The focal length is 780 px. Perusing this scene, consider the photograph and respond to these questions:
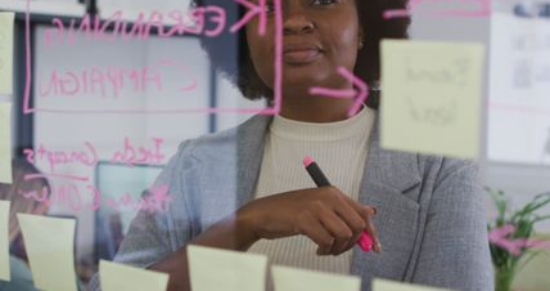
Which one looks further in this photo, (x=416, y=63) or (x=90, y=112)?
(x=90, y=112)

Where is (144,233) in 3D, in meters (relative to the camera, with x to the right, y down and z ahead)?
(-0.17, 0.11, 0.99)

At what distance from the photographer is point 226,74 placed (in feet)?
3.01

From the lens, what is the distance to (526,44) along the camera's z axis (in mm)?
747

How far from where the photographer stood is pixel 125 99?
997 millimetres

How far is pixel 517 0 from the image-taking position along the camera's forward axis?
2.45 ft

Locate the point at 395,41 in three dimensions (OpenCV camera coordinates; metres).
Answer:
(0.12, -0.10, 0.79)

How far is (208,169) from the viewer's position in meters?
0.96

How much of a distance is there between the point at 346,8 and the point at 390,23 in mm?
58

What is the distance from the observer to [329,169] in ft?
2.88

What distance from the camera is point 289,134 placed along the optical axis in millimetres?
890

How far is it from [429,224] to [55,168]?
1.69 ft

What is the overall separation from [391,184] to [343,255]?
9 cm

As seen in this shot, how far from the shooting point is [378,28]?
81cm

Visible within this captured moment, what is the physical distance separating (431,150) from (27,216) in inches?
23.8

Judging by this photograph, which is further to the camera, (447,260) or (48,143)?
(48,143)

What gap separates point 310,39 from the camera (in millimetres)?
841

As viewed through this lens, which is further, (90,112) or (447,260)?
(90,112)

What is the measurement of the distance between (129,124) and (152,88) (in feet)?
0.20

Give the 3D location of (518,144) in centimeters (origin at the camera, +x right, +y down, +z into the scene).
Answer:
(24, 0, 76)

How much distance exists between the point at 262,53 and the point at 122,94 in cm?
22
